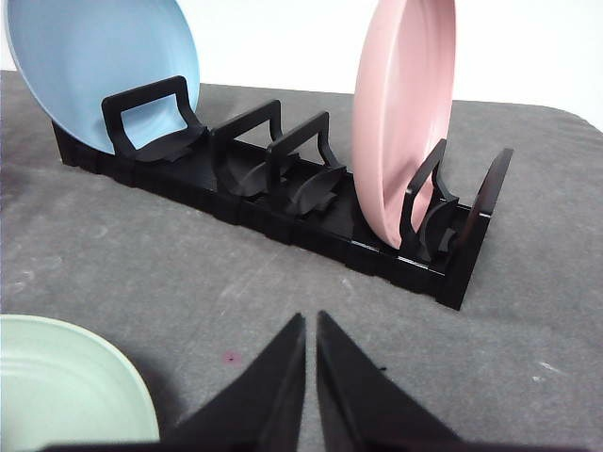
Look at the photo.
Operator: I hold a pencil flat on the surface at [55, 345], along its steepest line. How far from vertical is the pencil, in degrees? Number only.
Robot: 45
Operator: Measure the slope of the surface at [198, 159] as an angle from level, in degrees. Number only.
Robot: 2
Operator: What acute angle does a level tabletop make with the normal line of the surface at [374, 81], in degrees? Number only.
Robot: 19
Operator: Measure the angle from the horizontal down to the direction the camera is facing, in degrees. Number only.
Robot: 34
